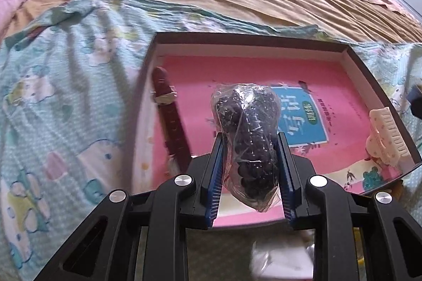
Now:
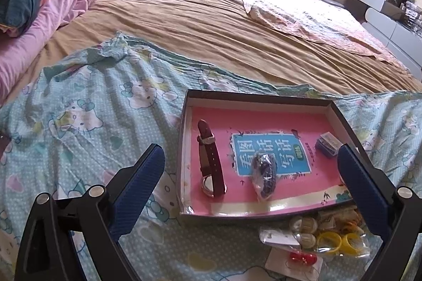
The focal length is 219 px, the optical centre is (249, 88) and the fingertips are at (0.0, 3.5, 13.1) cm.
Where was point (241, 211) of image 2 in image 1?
[226, 208]
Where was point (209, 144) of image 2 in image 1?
[167, 105]
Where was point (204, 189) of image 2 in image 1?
[169, 174]
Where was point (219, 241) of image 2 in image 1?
[194, 256]
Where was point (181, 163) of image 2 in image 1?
[137, 135]
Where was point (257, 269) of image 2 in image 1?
out of view
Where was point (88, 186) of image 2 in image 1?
[30, 174]
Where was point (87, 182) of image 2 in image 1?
[30, 169]
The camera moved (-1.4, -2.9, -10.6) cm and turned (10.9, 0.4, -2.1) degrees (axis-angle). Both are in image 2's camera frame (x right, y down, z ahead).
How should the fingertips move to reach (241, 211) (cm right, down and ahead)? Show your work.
Match in image 1: (226, 208)
Lens distortion: too large to triangulate
Estimated depth ≈ 24.9 cm
Right of the camera ≈ -1.0 cm
Down from the camera ≈ 15.9 cm
From the fingertips = (right, down, depth) - fingertips = (-1.0, 15.9, 24.9) - (0.0, 3.5, 13.1) = (-1.0, 12.4, 11.8) cm
If I closed now, would that point be between the fingertips? no
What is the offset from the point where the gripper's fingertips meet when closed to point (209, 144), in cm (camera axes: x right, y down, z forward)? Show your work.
Match in image 1: (167, 105)
Lens distortion: small
With the camera's turn undone = (167, 105) rotated by (-10.9, -0.4, 2.1) degrees = (161, 145)
Shift in x = 161 - 209 = -48 px
Pixels from centre = 161 - 249 = -88 px
Depth = (focal length × move right - pixels from centre × move ahead) / shift = (219 × (-1.4) - (-88) × (-10.6)) / (-48) = (-306.6 - 932.8) / (-48) = -1239.4 / (-48) = 25.8 cm
Right of the camera ≈ -5.0 cm
Down from the camera ≈ 6.9 cm
From the fingertips = (right, down, depth) - fingertips = (-5.0, 6.9, 25.8) - (0.0, 3.5, 13.1) = (-5.0, 3.4, 12.7) cm
If I closed now, would that point be between the fingertips? no
